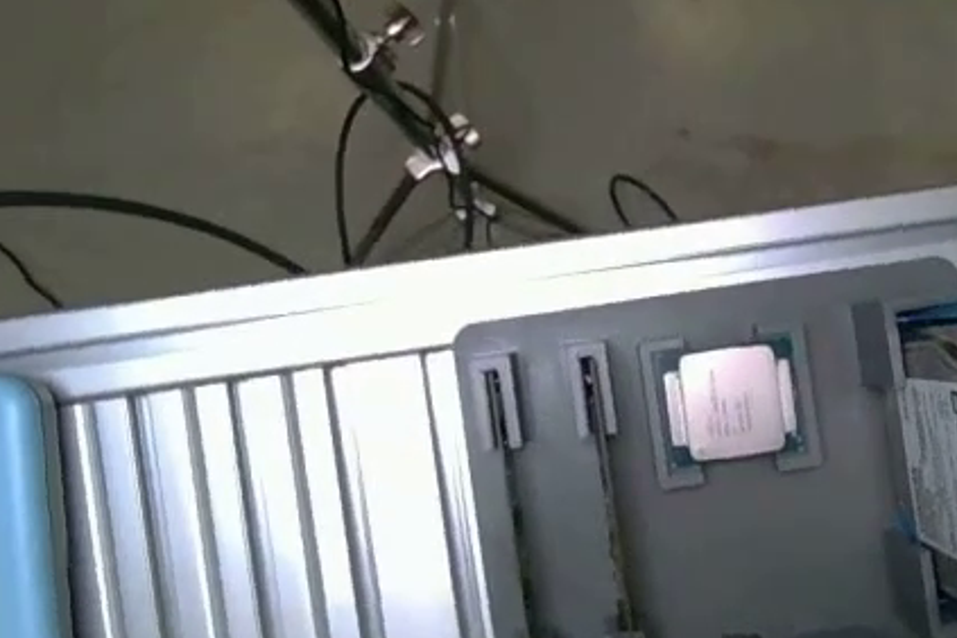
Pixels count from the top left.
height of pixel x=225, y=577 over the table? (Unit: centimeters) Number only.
0.0

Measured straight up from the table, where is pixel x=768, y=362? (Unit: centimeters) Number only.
2.2

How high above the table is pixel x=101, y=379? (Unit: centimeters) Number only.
0.0

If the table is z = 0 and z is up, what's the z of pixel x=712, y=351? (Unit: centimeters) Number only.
2.3

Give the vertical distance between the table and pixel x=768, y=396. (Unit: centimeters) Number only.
2.2

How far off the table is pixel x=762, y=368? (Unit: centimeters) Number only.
2.2

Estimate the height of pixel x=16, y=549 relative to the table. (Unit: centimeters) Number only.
3.4

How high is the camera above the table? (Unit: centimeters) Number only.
36.4

